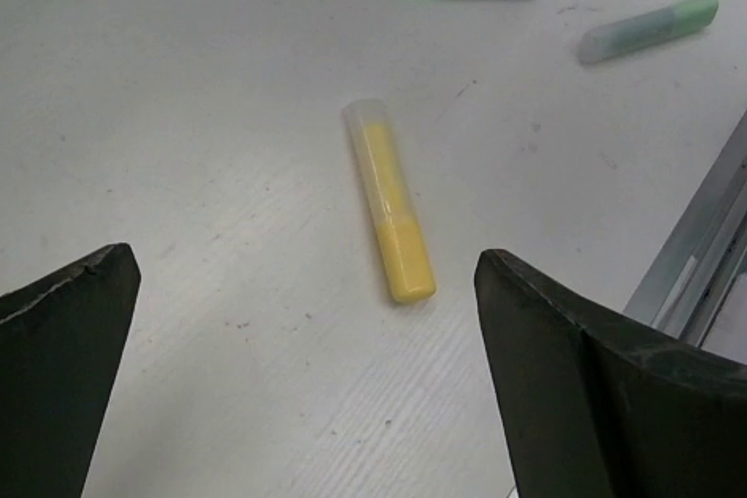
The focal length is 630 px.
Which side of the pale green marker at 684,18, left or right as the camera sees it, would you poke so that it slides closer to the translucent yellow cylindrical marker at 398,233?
right

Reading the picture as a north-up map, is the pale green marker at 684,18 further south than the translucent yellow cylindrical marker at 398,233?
no

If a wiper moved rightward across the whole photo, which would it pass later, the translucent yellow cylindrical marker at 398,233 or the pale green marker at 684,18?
the pale green marker

